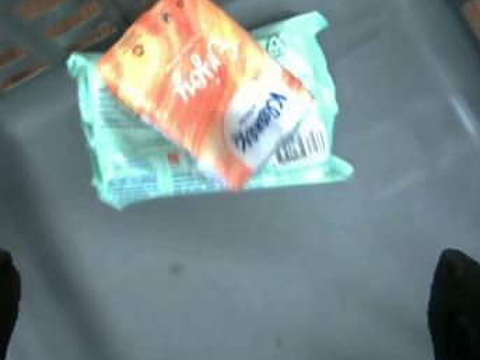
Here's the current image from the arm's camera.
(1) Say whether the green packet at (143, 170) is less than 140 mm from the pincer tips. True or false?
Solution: true
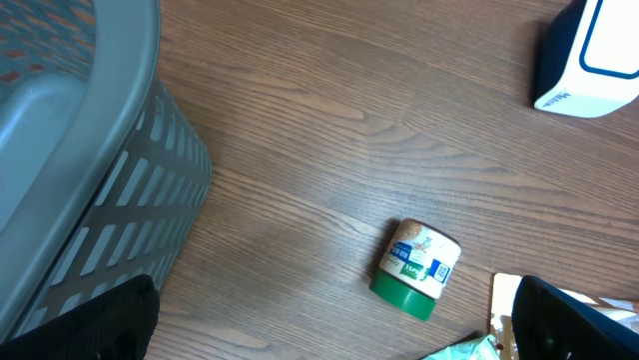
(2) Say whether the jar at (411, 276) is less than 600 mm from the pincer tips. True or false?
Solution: true
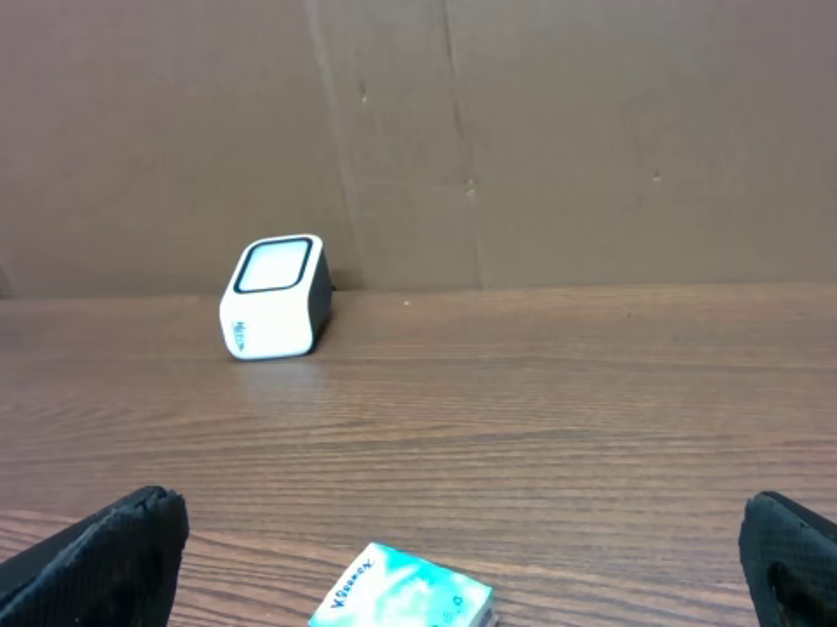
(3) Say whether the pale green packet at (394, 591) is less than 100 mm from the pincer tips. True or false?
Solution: false
